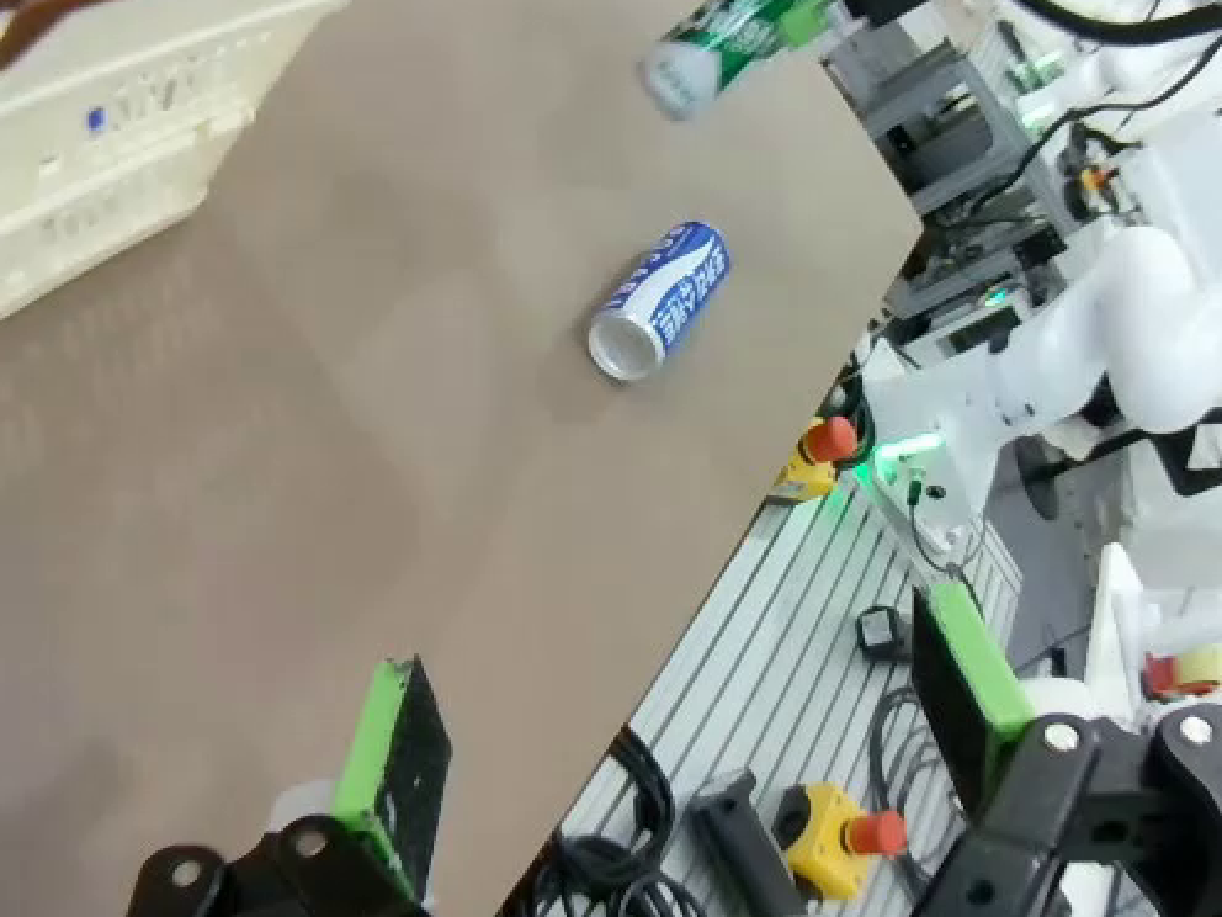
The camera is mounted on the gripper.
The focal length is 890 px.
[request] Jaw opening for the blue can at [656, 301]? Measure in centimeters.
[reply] I'd say 5.0 centimeters.
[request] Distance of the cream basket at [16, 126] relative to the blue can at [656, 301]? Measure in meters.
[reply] Somewhere around 0.385 meters.
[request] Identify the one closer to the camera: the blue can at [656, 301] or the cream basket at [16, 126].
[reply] The cream basket is in front.
